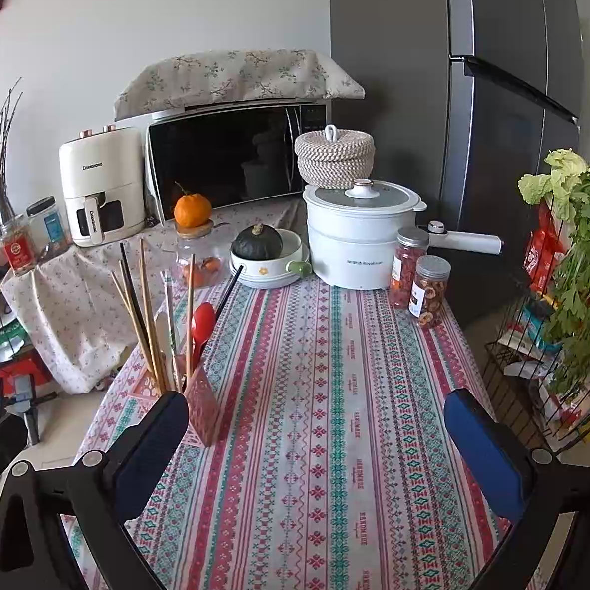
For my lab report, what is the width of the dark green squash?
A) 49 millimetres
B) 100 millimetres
B) 100 millimetres
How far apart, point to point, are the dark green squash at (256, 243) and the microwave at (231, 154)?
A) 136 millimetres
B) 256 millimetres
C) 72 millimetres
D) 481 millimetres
B) 256 millimetres
